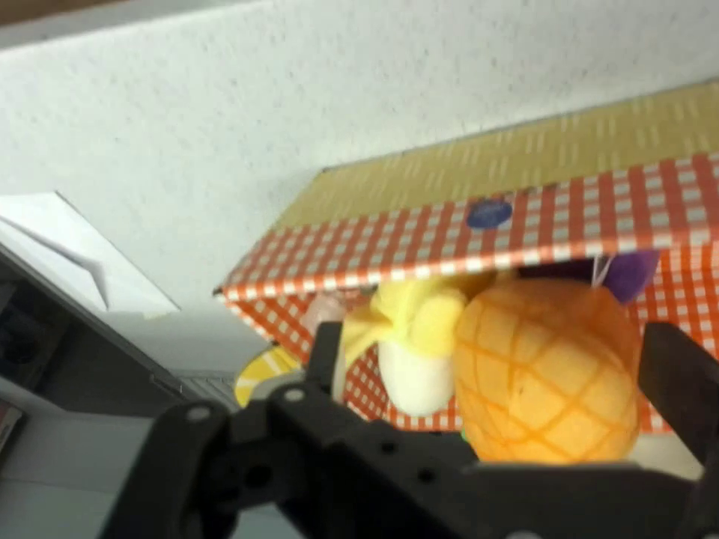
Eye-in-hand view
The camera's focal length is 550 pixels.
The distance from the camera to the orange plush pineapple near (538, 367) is 19.9 cm.
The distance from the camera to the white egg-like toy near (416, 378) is 28.0 cm.
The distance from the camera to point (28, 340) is 81.7 cm.
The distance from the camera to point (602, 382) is 19.5 cm.
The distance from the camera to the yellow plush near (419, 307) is 26.1 cm.
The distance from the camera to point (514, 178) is 24.3 cm.
